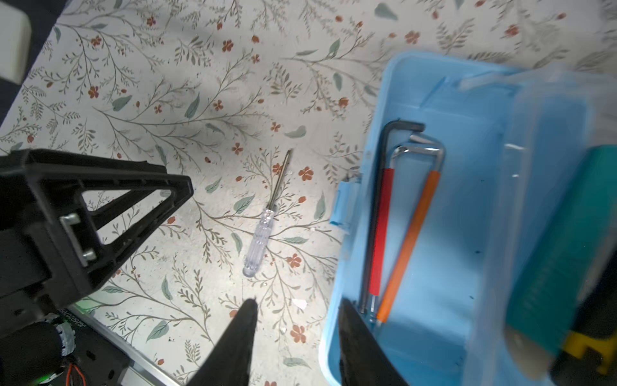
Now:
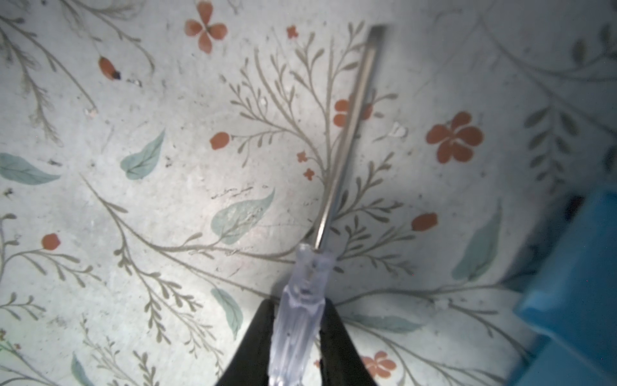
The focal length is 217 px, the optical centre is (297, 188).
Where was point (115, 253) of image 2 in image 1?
[196, 222]
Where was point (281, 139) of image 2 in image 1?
[257, 177]
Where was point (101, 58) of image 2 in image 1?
[205, 157]
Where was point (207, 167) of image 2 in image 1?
[234, 187]
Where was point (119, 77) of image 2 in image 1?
[210, 162]
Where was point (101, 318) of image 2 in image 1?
[183, 253]
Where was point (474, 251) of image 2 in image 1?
[318, 208]
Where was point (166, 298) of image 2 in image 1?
[212, 240]
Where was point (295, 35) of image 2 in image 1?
[261, 149]
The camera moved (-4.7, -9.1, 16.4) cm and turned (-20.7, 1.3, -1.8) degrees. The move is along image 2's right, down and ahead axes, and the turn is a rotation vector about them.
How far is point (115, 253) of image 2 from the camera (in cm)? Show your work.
In image 1: (196, 222)
Lens distortion: small
Without the rotation = (196, 222) rotated by (20.7, -1.3, 1.8) degrees = (189, 139)
Shift in y = 139 - 253 = -114 px
Pixels from centre = 139 - 188 = -49 px
Depth = (focal length * move down - pixels from centre * move ahead) / shift = (217 * (-9.1) - (-49) * 16.4) / (-114) = (-1974.7 - (-803.6)) / (-114) = -1171.1 / (-114) = 10.3 cm
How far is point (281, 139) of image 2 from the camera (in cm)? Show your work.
In image 1: (257, 177)
Lens distortion: small
Without the rotation = (257, 177) rotated by (20.7, -1.3, 1.8) degrees = (250, 91)
Shift in y = 91 - 139 = -48 px
Pixels from centre = 91 - 188 = -97 px
Depth = (focal length * move down - pixels from centre * move ahead) / shift = (217 * (-9.1) - (-97) * 16.4) / (-48) = (-1974.7 - (-1590.8)) / (-48) = -383.9 / (-48) = 8.0 cm
